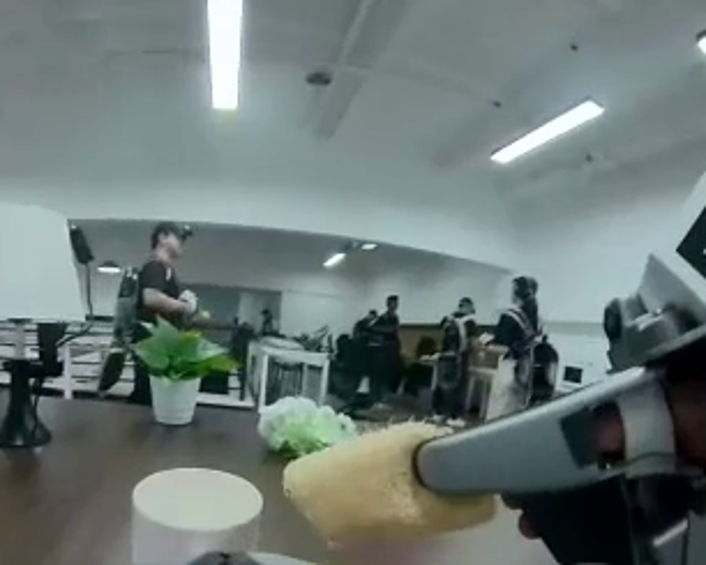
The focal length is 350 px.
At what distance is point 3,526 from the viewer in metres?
0.144

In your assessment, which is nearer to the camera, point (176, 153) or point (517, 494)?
point (517, 494)

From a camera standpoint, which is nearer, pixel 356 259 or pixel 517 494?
pixel 517 494

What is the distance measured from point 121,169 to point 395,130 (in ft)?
9.943

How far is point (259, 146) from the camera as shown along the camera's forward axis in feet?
12.359

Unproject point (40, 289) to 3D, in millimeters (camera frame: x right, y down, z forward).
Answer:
(-407, -17, 349)

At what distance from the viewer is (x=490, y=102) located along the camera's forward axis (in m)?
3.456

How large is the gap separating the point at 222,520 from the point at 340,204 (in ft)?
13.500

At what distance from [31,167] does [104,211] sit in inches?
42.15

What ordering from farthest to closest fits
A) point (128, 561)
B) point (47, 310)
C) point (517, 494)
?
1. point (47, 310)
2. point (128, 561)
3. point (517, 494)

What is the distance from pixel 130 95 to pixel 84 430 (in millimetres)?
3963

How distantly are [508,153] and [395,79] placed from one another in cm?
142.6

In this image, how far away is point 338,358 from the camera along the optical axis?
361.2 cm

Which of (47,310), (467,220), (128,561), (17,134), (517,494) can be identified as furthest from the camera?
(467,220)

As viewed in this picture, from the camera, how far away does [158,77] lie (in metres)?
3.058

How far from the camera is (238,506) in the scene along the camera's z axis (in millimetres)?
161

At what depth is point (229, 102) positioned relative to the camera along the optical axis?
2723 millimetres

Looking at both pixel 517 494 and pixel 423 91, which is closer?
pixel 517 494

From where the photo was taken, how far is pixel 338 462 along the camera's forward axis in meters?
0.164

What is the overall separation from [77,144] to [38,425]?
13.200 ft

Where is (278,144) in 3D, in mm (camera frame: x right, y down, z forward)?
(-733, -1533, 3836)

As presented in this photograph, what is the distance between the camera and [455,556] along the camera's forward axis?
28.9 centimetres

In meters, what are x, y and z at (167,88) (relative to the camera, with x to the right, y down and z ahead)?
(-1.685, -2.101, 3.186)
